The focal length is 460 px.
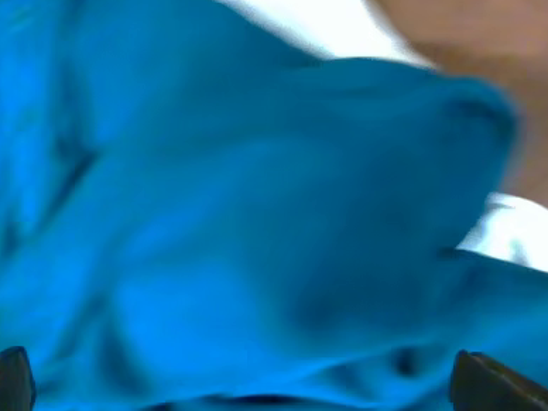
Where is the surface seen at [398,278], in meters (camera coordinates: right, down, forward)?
(0.057, 0.033, 0.211)

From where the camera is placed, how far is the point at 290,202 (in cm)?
21.1

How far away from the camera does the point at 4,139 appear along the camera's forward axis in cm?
24.9

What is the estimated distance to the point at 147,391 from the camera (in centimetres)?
21.0

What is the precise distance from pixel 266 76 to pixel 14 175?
14.5 centimetres

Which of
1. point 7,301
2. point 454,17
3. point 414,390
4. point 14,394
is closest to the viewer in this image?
point 14,394

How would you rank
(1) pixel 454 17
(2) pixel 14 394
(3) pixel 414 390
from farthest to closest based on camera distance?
(1) pixel 454 17
(3) pixel 414 390
(2) pixel 14 394

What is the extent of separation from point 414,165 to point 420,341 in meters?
0.08

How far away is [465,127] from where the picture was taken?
21.9 centimetres

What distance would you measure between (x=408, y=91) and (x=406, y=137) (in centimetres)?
2.3

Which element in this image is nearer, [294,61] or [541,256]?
[541,256]

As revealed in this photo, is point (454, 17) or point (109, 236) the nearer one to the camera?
point (109, 236)

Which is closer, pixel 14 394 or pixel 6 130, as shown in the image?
pixel 14 394

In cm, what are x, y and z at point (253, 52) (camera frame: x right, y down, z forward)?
(-1.1, -8.2, 24.5)

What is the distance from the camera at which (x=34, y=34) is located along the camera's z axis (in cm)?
25.2

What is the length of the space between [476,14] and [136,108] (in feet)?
0.64

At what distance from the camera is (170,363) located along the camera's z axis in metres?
0.21

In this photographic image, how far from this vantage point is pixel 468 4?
10.29 inches

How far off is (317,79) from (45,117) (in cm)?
14.7

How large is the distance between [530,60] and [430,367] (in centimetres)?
17.0

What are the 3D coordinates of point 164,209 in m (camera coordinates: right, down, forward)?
(-0.052, 0.002, 0.214)

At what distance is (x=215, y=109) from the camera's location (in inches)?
9.10

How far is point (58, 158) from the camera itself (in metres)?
0.24
